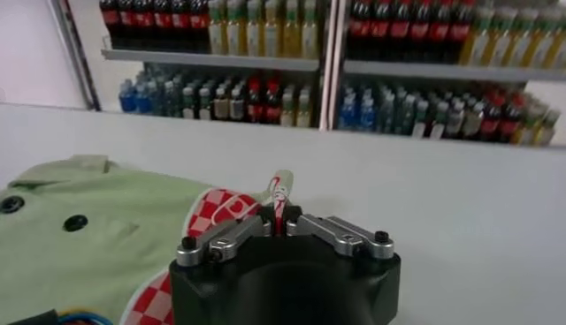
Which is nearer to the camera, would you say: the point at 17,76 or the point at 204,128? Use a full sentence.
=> Between the point at 17,76 and the point at 204,128, the one closer to the camera is the point at 204,128.
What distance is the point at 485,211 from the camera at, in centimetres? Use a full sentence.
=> Along the camera's viewing axis, the point at 485,211 is 27.1 cm out.
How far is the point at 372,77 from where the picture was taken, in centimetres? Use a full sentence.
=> The point at 372,77 sits 137.0 cm from the camera.
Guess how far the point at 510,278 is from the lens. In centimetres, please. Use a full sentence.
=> From where the picture was taken, the point at 510,278 is about 20.9 cm away.
